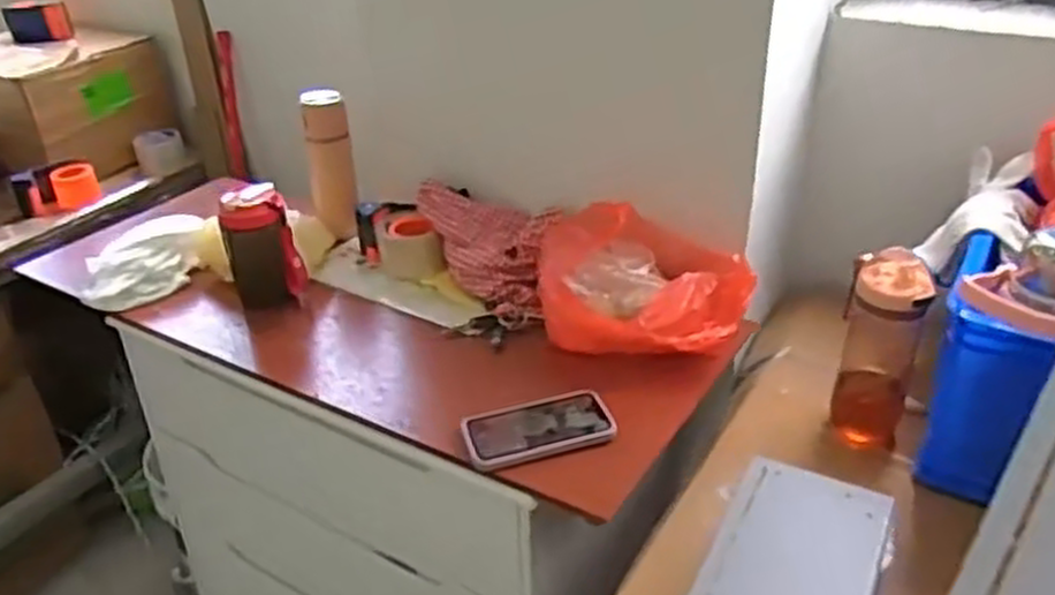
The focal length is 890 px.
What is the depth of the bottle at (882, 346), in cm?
96.8
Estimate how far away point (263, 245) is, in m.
1.169
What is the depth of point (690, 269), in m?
0.997
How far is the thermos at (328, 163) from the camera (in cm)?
133.4
